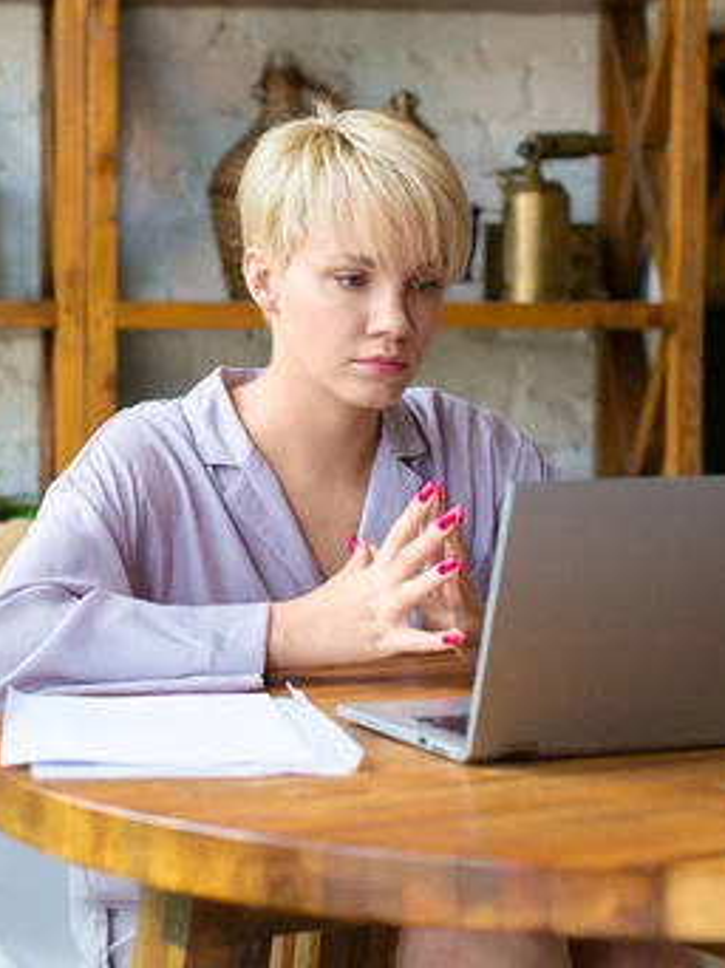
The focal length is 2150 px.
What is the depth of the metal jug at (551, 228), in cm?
359.6
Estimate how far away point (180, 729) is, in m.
1.60
